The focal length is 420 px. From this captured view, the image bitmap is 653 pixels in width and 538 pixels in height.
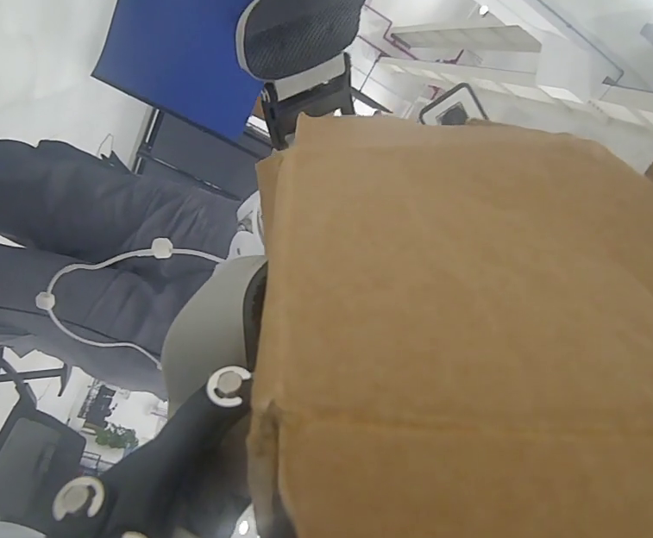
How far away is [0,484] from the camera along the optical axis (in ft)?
4.167

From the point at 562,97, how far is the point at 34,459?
250.67 inches

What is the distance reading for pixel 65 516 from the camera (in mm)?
60

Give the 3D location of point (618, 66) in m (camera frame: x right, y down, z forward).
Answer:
(3.445, -2.389, 5.187)

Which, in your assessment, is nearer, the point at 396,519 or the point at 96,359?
the point at 396,519

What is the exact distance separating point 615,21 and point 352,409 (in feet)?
21.306

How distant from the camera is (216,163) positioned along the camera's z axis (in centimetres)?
356.4

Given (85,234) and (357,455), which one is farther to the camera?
(85,234)

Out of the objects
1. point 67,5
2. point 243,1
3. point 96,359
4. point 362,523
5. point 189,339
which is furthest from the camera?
point 96,359

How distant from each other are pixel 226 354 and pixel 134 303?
65.8cm

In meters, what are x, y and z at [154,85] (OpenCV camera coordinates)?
(-0.221, -0.237, 0.523)

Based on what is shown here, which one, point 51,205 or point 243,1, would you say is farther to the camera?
point 51,205

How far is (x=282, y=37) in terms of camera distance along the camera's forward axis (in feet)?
0.606

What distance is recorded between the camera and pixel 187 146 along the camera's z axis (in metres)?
3.540

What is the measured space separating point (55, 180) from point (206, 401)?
83.0 centimetres

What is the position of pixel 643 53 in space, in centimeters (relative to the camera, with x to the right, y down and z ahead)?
(354.6, -240.9, 489.3)

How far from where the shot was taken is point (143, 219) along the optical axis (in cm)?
76.1

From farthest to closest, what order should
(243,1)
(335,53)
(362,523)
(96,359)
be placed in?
(96,359) → (243,1) → (335,53) → (362,523)

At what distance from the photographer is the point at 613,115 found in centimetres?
525.5

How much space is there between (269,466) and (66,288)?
2.442 feet

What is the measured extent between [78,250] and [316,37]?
2.347 feet

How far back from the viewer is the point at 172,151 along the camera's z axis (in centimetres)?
358.9

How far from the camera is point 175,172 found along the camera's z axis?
3.705m
